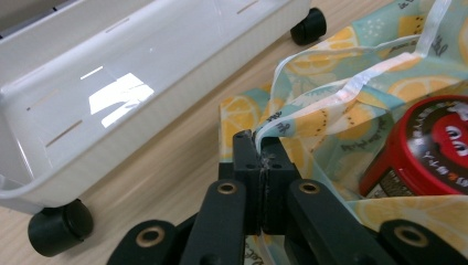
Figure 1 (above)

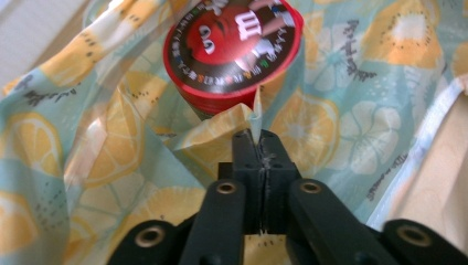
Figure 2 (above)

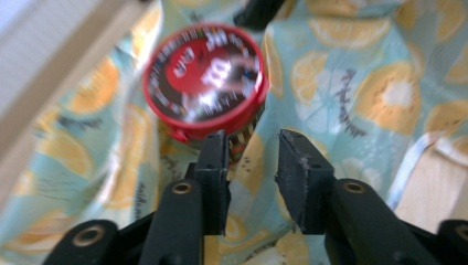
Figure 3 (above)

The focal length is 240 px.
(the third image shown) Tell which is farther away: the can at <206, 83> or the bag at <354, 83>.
The bag
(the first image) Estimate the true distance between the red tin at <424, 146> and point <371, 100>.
3.7 cm
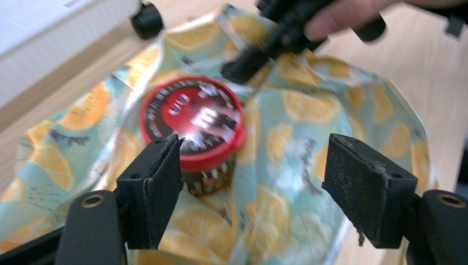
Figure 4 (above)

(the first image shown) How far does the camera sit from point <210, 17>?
28.8 cm
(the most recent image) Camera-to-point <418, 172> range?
20.5 cm
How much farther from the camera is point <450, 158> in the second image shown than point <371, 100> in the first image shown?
2.5 cm
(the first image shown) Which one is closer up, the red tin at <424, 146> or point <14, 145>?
The red tin at <424, 146>
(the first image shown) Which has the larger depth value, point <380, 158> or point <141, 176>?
Point <141, 176>
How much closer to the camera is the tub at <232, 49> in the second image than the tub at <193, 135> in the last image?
4.0 cm
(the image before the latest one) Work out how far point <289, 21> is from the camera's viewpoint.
15.6 cm
